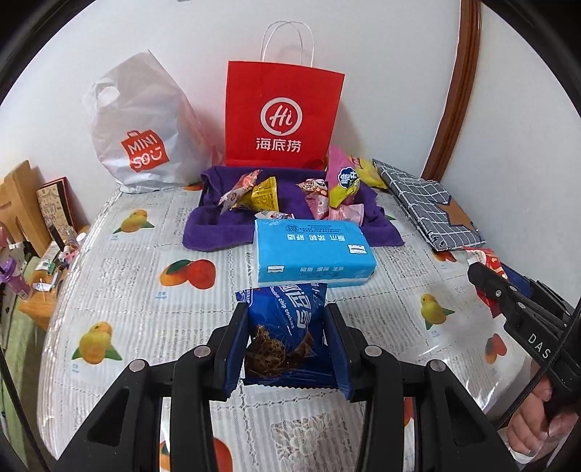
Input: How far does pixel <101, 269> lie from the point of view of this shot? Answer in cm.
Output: I'd estimate 26.5 centimetres.
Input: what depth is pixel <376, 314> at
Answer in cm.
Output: Roughly 28.6 centimetres from the viewpoint.
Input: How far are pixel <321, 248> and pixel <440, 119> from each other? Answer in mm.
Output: Straight line: 706 millimetres.
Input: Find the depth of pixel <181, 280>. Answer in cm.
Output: The depth is 28.2 centimetres.
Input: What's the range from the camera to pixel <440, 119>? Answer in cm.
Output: About 52.7 centimetres.
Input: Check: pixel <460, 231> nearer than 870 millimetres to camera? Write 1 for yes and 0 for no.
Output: 1
